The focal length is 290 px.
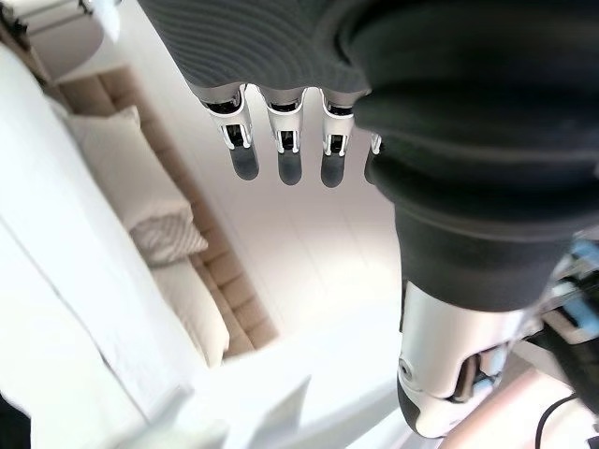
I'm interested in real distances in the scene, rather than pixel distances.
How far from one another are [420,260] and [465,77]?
0.140 ft

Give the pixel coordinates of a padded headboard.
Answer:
[225, 271]

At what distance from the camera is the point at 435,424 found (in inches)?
6.90

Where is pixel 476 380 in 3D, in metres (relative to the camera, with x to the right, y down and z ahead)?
(0.082, 0.067, 0.140)

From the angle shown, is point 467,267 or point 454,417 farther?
point 454,417

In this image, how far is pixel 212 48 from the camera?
6.7 centimetres

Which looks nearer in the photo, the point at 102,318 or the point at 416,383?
the point at 416,383

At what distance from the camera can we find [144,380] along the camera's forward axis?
835mm

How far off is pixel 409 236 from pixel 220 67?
6.3cm

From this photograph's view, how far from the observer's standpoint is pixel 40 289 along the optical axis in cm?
61.0

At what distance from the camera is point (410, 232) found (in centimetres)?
7.2

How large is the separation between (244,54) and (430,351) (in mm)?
139

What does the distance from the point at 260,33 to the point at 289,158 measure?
0.428 ft

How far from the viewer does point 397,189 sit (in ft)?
0.201

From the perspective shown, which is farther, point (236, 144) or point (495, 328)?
point (236, 144)

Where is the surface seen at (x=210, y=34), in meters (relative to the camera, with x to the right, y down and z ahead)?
(-0.021, -0.046, 0.064)

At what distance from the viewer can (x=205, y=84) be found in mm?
77

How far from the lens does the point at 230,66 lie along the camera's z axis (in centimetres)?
7.0
